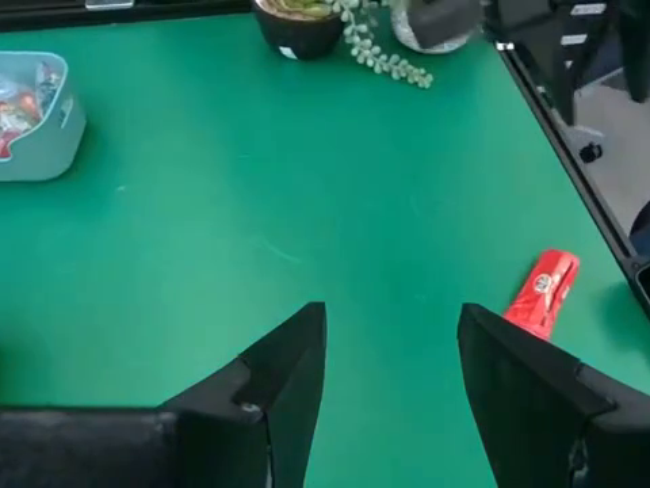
Give me the range from the camera to the candy seen at (x=540, y=293). I'd say 12.3 in.
depth check: the point at (x=536, y=349) vs the point at (x=157, y=143), which is farther The point at (x=157, y=143), it's more distant.
From where this photo was taken, how far away is the point at (x=415, y=408)? Roughly 11.4 in from the viewpoint.
closer one? the point at (x=554, y=42) / the point at (x=417, y=355) The point at (x=554, y=42) is closest.
Let me know whether the point at (x=379, y=114) is farther from the camera than 10 in. Yes or no? Yes
The point at (x=576, y=45) is how far from the camera? Roughly 24.4 in.
What is the distance between the point at (x=415, y=408) and the candy seen at (x=540, y=293), measured point to point? That's roughly 4.9 in.
